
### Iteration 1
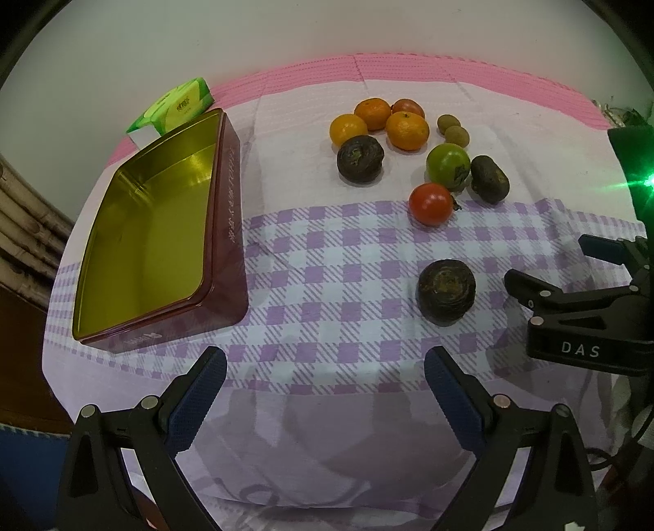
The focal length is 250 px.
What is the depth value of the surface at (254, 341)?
15.9 centimetres

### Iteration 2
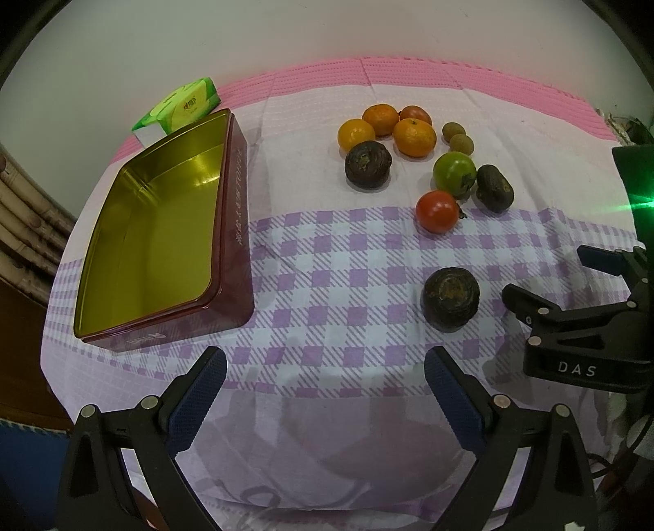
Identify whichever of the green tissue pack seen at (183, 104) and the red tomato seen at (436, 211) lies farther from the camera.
the green tissue pack

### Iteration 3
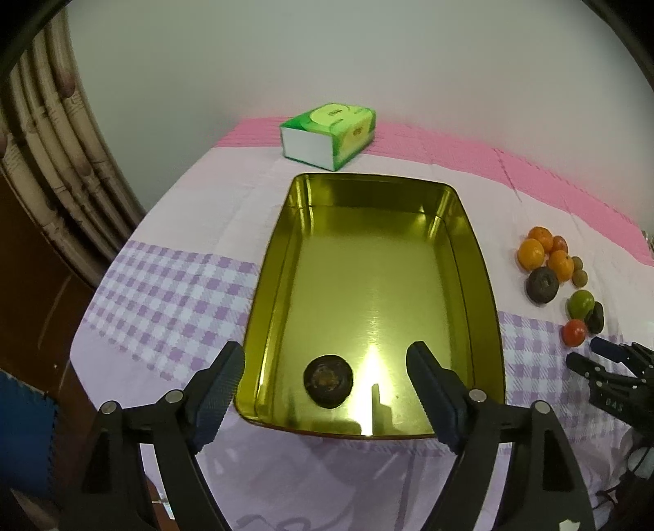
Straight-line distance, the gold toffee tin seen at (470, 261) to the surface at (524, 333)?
9.7 centimetres
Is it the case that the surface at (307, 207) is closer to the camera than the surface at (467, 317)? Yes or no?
no
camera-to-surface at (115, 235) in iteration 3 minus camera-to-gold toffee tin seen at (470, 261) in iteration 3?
56.9 centimetres
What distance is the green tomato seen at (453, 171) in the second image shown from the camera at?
15.9 centimetres
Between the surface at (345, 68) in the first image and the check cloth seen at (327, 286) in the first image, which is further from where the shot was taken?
the surface at (345, 68) in the first image
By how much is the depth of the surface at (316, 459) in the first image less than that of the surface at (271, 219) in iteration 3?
15.7 centimetres
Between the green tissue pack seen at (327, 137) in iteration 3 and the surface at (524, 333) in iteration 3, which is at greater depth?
the green tissue pack seen at (327, 137) in iteration 3
